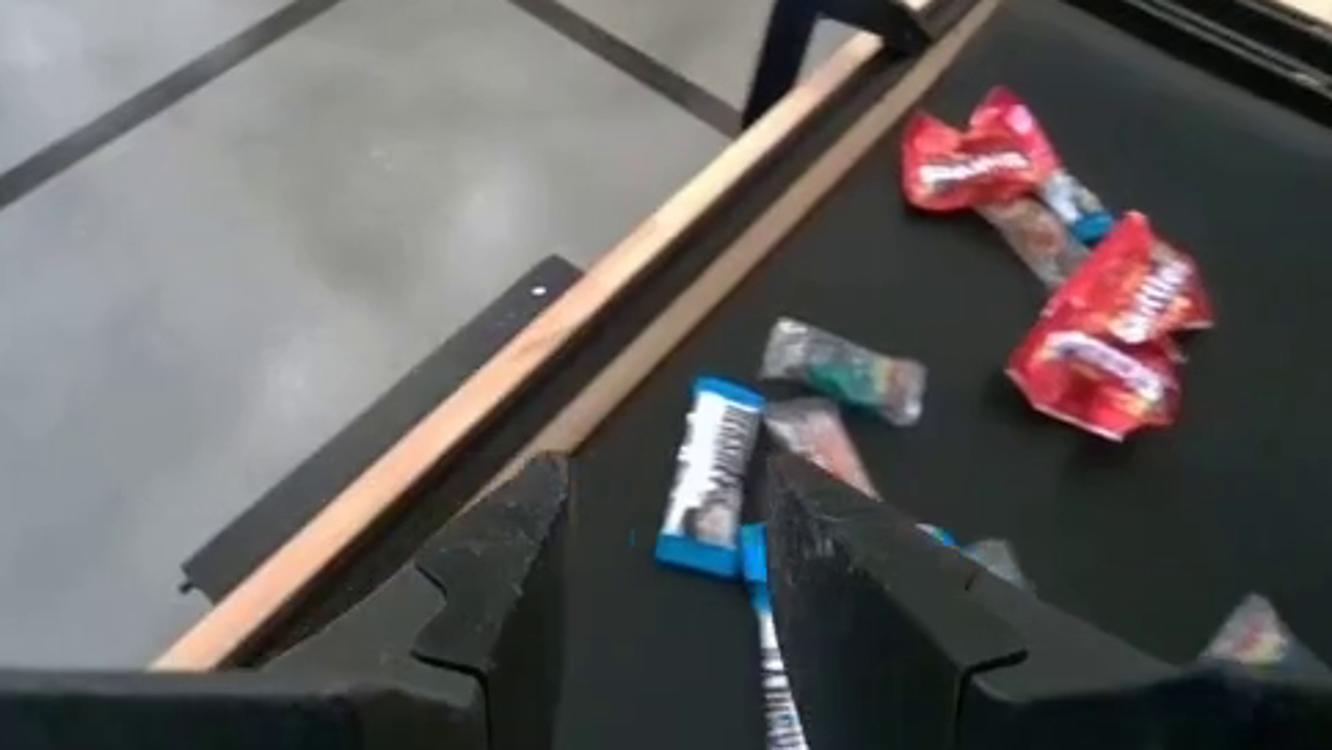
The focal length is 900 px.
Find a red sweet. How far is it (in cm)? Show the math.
Location: (966, 169)
Endpoints: (903, 162), (1032, 162)
Size in pixels = 1032 - 903 = 129 px
True size ≈ 6.9 cm
Depth = focal length × true size / size in pixels = 900 × 6.9 / 129 = 48.1 cm
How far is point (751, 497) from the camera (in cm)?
40.5
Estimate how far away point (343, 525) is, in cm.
38.2
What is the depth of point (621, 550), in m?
0.392
